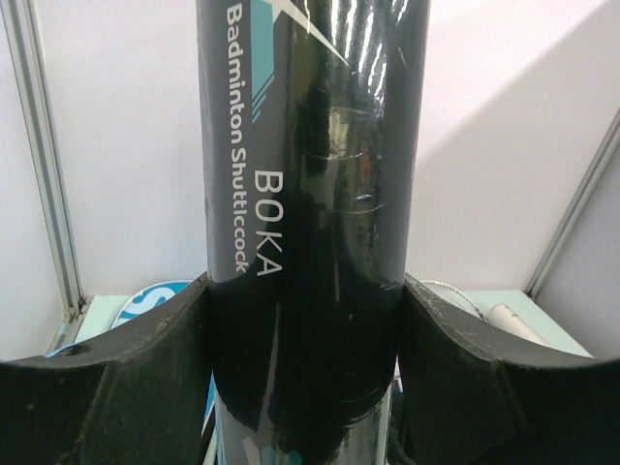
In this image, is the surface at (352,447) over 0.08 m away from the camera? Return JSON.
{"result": true}

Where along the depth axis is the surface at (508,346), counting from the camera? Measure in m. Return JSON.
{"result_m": 0.077}

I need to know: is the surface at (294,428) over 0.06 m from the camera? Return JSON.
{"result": true}

